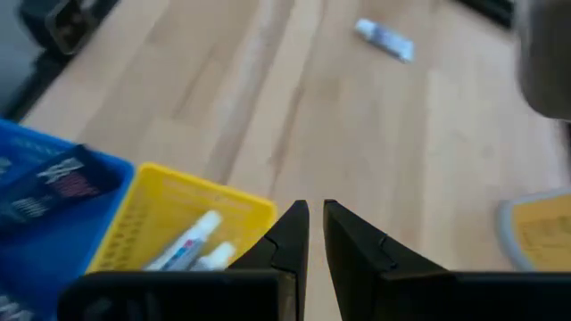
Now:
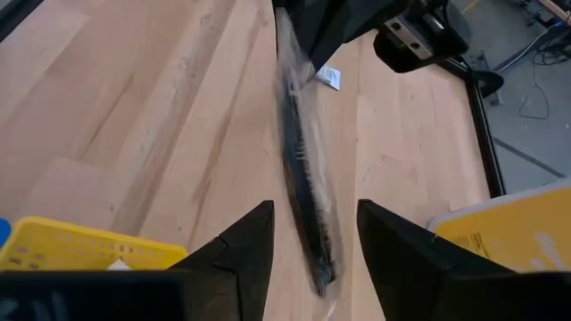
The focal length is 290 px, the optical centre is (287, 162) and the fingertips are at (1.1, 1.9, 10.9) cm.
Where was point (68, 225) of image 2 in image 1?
[177, 171]
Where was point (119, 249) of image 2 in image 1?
[215, 197]
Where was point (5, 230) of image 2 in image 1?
[130, 171]
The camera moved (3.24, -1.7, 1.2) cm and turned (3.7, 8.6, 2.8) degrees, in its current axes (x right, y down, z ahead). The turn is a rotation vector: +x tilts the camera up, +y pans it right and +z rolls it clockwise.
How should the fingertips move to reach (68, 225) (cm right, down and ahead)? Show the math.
Match in image 1: (177, 171)
Lens distortion: small
Without the rotation = (177, 171) rotated by (-3.7, -8.6, -2.8) degrees = (124, 198)
Shift in x = 124 - 68 = 56 px
Pixels from centre = 124 - 287 = -163 px
Depth = (focal length · move right - pixels from centre · move ahead) / shift = (290 · 3.24 - (-163) · 1.2) / 56 = (939.6 - (-195.6)) / 56 = 1135.2 / 56 = 20.3 cm
Right of the camera ≈ -15.5 cm
Down from the camera ≈ 4.5 cm
From the fingertips = (right, down, depth) - fingertips = (-15.5, 4.5, 20.3) - (1.1, 1.9, 10.9) = (-16.6, 2.6, 9.4) cm
Would closing now pinch that exact spot? no
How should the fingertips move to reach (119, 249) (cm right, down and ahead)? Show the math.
Match in image 1: (215, 197)
Lens distortion: small
Without the rotation = (215, 197) rotated by (-3.7, -8.6, -2.8) degrees = (168, 223)
Shift in x = 168 - 119 = 49 px
Pixels from centre = 168 - 287 = -119 px
Depth = (focal length · move right - pixels from centre · move ahead) / shift = (290 · 3.24 - (-119) · 1.2) / 49 = (939.6 - (-142.8)) / 49 = 1082.4 / 49 = 22.1 cm
Right of the camera ≈ -13.0 cm
Down from the camera ≈ 6.6 cm
From the fingertips = (right, down, depth) - fingertips = (-13.0, 6.6, 22.1) - (1.1, 1.9, 10.9) = (-14.1, 4.7, 11.2) cm
Would closing now pinch that exact spot? no
